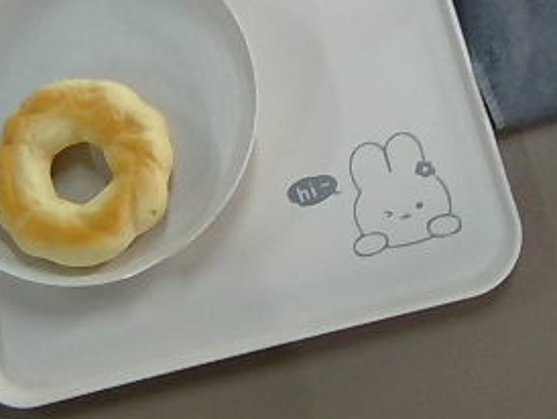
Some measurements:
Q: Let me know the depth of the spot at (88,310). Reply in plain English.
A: The camera's distance to the spot at (88,310) comes out to 0.531 m.
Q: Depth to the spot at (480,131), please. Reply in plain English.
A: From the lens, the spot at (480,131) is about 0.513 m away.
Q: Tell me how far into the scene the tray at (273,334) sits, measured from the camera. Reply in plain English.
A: The z-distance from the camera to the tray at (273,334) is 0.510 m.
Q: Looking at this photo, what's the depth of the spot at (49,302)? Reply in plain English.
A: Along the camera's viewing axis, the spot at (49,302) is 0.535 m out.
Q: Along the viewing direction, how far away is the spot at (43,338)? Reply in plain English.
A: The camera sees the spot at (43,338) at a depth of 0.532 m.
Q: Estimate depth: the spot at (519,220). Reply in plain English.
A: The spot at (519,220) sits 0.504 m from the camera.
